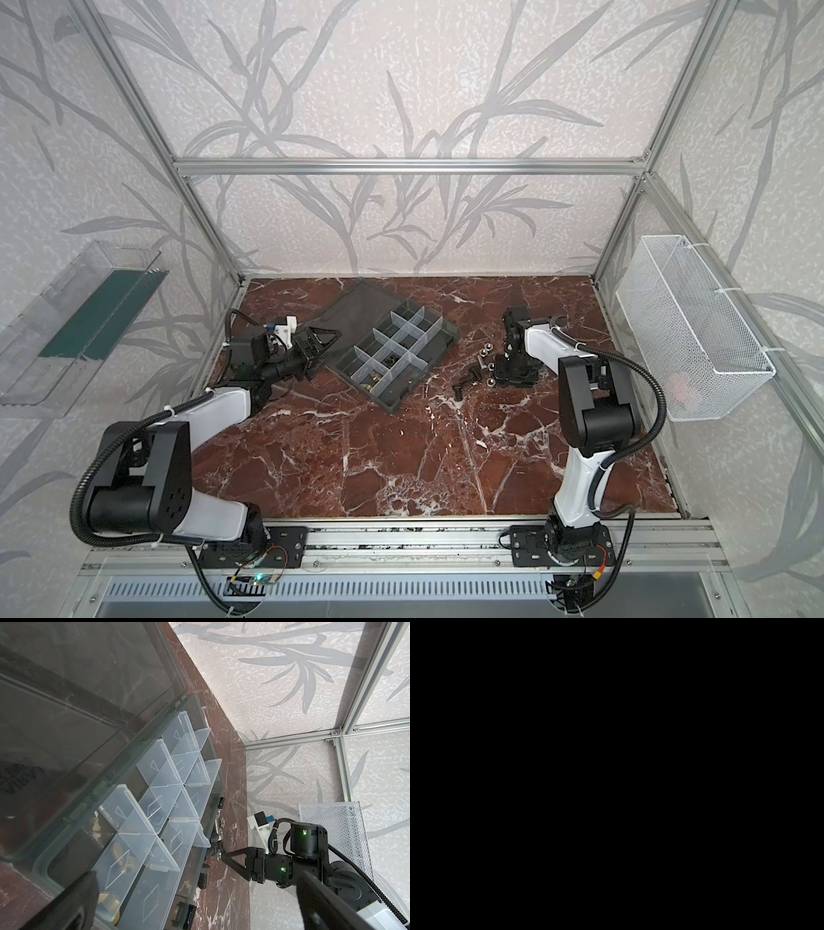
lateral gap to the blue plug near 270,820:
0.181 m to the right.
